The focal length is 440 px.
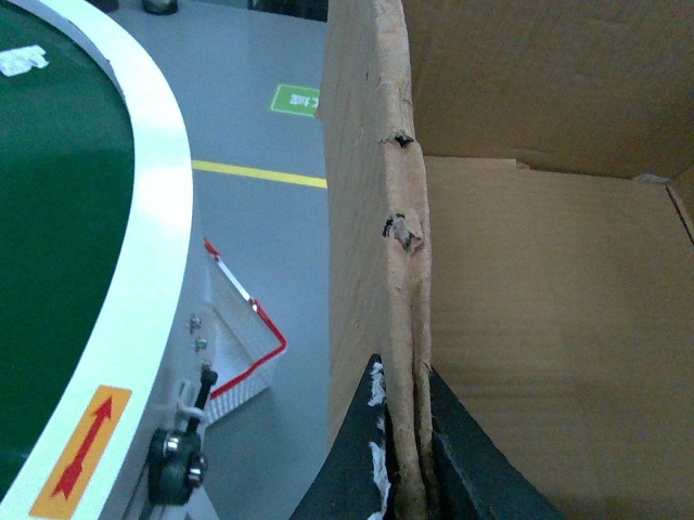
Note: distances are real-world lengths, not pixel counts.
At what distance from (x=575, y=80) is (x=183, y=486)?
0.41 meters

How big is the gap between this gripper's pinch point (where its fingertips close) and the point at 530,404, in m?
0.20

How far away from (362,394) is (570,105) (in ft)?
0.99

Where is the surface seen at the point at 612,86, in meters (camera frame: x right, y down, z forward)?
(0.168, -0.121, 0.286)

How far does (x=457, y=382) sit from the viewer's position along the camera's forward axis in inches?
10.35

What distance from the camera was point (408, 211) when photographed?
3.42 inches

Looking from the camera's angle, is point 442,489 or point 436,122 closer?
point 442,489

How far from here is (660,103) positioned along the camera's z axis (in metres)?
0.30

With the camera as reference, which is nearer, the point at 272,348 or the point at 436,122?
the point at 436,122

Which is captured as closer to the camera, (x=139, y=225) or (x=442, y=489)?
(x=442, y=489)

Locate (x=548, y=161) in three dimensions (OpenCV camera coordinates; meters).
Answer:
(0.156, -0.088, 0.355)

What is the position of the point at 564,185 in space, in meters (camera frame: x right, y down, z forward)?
(0.170, -0.069, 0.358)

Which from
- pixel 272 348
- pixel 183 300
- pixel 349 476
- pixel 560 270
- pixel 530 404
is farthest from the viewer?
pixel 272 348

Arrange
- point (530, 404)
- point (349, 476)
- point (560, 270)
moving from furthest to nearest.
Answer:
point (560, 270) > point (530, 404) > point (349, 476)

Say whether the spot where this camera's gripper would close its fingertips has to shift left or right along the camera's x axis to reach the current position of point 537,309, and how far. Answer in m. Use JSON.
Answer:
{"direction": "right", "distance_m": 0.114}

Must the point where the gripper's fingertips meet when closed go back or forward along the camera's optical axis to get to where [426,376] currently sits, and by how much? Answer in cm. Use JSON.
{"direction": "back", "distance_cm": 2.1}

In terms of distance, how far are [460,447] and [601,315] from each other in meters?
0.28

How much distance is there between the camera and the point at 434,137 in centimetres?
33.3

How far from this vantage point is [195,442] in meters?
0.37

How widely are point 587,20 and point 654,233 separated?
18.4 cm

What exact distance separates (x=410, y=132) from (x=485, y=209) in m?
0.25

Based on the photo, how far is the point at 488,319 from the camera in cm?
28.8

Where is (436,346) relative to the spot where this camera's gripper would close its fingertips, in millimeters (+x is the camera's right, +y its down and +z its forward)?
(41, 25, 172)

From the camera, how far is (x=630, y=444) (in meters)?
0.26

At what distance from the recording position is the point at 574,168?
0.36 m

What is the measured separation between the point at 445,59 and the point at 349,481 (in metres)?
0.27

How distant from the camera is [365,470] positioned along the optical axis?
64 mm
